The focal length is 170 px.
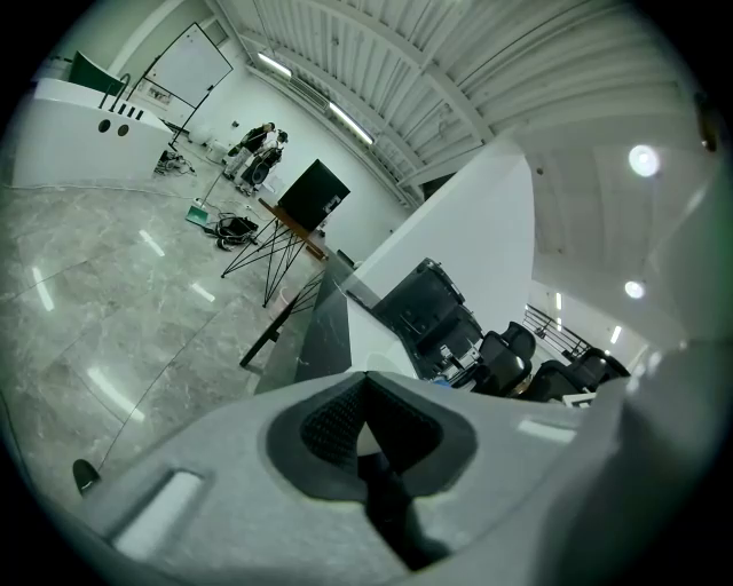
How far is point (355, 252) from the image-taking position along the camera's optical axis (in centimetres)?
468.1

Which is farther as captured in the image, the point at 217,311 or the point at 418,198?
the point at 418,198

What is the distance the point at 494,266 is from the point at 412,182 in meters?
2.494

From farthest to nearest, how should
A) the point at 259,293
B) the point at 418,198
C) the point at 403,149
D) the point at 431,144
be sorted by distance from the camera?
the point at 418,198 > the point at 403,149 > the point at 431,144 > the point at 259,293

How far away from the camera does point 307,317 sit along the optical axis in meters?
0.284

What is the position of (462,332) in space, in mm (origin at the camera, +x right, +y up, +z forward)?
(1176, -521, 1928)

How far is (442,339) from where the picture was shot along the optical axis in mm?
1928

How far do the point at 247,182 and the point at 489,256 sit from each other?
4646 mm

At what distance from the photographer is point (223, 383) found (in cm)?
72.5

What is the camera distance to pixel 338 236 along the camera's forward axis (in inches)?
176.09

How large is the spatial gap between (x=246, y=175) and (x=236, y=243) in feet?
7.790

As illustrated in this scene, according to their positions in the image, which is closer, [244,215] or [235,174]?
[244,215]

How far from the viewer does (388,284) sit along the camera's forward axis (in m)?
1.286

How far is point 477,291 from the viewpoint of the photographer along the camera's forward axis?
2.172 meters

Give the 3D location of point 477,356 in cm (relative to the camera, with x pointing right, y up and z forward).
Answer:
(32.6, -19.6, 43.9)

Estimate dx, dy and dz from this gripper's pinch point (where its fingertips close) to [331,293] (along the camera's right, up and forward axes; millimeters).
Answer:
(-93, 45, 309)

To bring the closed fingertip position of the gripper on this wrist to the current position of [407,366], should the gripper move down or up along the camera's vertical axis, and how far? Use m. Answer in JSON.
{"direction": "down", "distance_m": 0.194}

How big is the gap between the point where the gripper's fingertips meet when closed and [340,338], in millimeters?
200

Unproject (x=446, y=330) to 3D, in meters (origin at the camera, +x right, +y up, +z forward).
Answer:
(0.946, -0.476, 1.910)

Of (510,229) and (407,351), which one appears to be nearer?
(407,351)

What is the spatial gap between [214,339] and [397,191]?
15.759 feet

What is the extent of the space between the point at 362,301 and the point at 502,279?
269.7 centimetres

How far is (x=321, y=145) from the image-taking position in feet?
11.411

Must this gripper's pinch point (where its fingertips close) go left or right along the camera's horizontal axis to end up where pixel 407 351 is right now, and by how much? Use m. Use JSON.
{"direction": "right", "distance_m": 0.141}

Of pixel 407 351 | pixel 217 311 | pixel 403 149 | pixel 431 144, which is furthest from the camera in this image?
pixel 403 149

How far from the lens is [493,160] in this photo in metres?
1.061

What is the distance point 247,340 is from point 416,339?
57.29 inches
